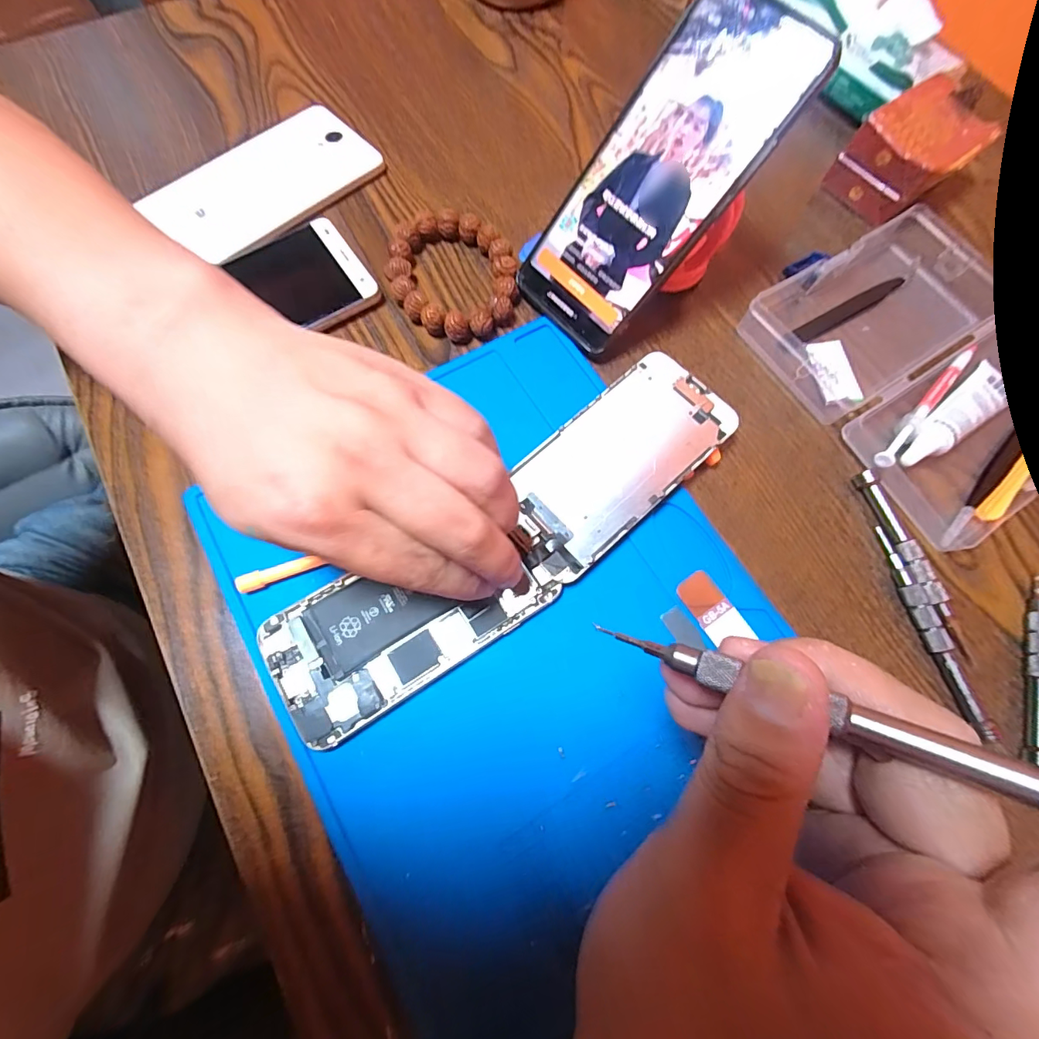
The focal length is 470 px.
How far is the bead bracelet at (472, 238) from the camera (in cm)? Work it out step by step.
Opposite edges: (384, 268), (519, 268)
True span across the line of sight ≈ 8.3 cm
Span in the image = 519 - 384 = 135 px
Distance from the camera = focal length · true span / span in the image = 470 · 8.3 / 135 = 28.9 cm
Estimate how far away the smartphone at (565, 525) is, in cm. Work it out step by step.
Opposite edges: (282, 701), (720, 396)
True span across the line of sight ≈ 26.9 cm
Span in the image = √((720 - 282)² + (701 - 396)²) = 534 px
Distance from the camera = focal length · true span / span in the image = 470 · 26.9 / 534 = 23.7 cm
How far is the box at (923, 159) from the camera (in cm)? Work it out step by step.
Opposite edges: (835, 199), (967, 105)
True span across the line of sight ≈ 10.9 cm
Span in the image = √((967 - 835)² + (199 - 105)²) = 162 px
Distance from the camera = focal length · true span / span in the image = 470 · 10.9 / 162 = 31.6 cm
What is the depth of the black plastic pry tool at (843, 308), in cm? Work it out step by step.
Opposite edges: (797, 339), (904, 279)
True span across the line of sight ≈ 7.6 cm
Span in the image = √((904 - 797)² + (339 - 279)²) = 123 px
Distance from the camera = focal length · true span / span in the image = 470 · 7.6 / 123 = 29.0 cm
